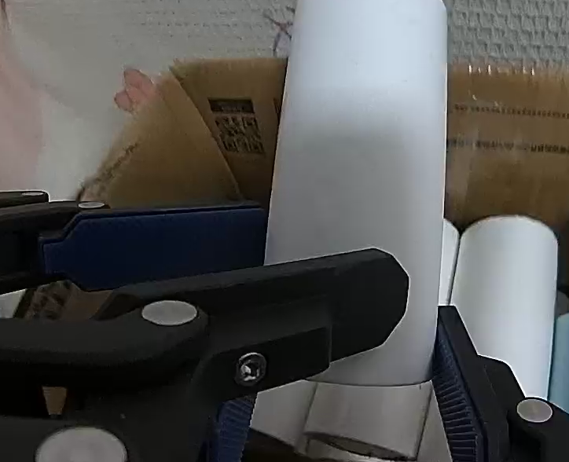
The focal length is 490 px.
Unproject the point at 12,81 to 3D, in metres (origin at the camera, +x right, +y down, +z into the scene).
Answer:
(-0.278, -0.141, 0.413)

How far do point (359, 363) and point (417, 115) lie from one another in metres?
0.056

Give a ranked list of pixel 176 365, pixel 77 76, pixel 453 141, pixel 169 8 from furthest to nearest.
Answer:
pixel 77 76
pixel 169 8
pixel 453 141
pixel 176 365

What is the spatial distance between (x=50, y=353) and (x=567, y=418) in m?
0.080

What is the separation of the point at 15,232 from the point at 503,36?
0.247m

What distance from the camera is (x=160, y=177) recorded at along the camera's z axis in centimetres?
18.5

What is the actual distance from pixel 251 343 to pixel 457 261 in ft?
0.470

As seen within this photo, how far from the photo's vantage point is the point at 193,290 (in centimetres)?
6.7

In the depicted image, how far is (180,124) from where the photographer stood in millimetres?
192

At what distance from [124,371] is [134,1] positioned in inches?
12.51

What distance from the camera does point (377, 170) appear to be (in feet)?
0.330

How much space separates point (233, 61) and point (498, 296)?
0.134 metres

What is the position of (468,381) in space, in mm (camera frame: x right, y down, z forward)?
(34, 29, 84)

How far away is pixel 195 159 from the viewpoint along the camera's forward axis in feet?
0.666

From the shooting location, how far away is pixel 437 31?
11.3 cm

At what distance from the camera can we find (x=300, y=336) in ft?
0.226

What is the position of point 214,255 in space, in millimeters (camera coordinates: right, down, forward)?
(-17, 6, 121)

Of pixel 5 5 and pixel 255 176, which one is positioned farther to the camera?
pixel 5 5

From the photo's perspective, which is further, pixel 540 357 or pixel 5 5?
pixel 5 5

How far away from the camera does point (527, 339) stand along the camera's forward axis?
15.0 cm

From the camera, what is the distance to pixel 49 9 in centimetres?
32.8

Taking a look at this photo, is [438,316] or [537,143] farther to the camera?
[537,143]

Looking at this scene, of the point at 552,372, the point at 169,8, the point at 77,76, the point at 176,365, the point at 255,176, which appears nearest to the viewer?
the point at 176,365
